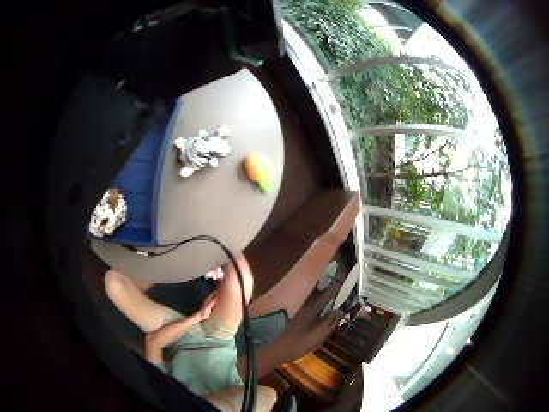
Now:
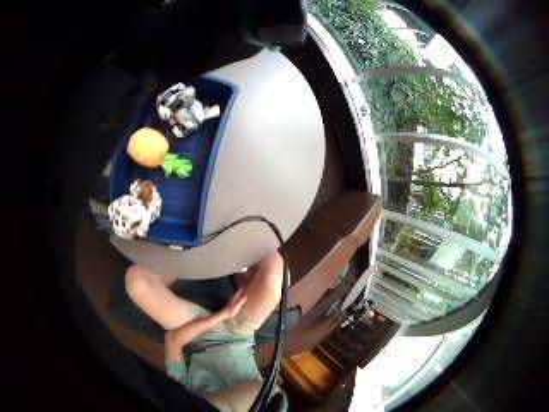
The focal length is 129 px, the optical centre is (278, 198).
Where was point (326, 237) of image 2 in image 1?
[302, 238]
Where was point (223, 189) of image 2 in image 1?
[177, 195]
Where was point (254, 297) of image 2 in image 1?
[224, 302]
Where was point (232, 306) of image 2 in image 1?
[204, 310]
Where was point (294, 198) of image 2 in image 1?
[251, 199]
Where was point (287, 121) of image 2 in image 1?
[237, 124]
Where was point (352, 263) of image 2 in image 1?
[340, 261]
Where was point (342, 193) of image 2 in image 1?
[316, 192]
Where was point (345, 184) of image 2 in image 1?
[320, 183]
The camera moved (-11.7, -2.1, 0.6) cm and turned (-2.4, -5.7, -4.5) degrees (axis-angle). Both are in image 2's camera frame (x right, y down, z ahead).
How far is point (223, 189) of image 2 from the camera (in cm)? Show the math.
Match in image 1: (177, 195)
Lens distortion: too large to triangulate
Estimated depth ≈ 36.3 cm
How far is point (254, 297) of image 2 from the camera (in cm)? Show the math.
Match in image 1: (224, 302)
Lens distortion: too large to triangulate
Estimated depth ≈ 41.4 cm
